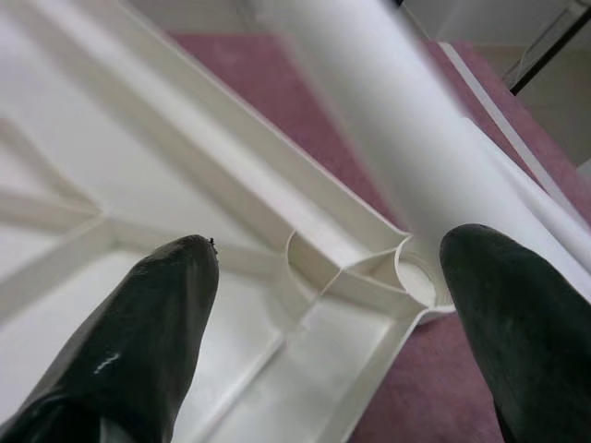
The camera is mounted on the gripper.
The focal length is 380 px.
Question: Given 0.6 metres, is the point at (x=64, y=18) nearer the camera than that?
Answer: yes

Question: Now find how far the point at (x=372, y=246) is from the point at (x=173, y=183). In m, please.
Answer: roughly 0.139 metres

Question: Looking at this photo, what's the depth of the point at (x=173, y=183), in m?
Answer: roughly 0.241 metres

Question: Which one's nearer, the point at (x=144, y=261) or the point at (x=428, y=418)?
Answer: the point at (x=144, y=261)

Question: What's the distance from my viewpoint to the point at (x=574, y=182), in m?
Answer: roughly 0.448 metres

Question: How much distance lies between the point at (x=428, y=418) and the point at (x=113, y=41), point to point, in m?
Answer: roughly 0.346 metres

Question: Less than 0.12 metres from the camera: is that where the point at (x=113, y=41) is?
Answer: no

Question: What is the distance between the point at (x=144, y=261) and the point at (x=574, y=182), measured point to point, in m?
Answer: roughly 0.531 metres

